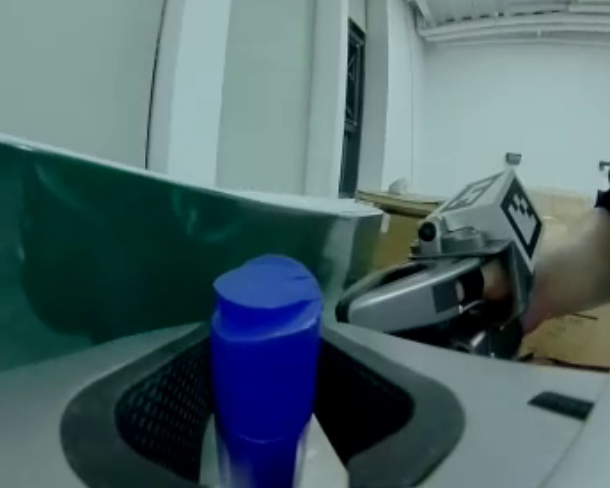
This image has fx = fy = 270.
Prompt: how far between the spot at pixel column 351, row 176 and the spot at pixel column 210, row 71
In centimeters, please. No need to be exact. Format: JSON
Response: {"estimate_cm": 169}

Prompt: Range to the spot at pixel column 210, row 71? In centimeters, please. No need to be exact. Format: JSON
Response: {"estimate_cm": 79}

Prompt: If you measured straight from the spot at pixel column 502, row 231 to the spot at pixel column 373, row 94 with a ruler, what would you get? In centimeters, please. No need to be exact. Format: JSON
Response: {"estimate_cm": 231}

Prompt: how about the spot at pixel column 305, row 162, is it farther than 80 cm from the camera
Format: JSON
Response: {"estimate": true}

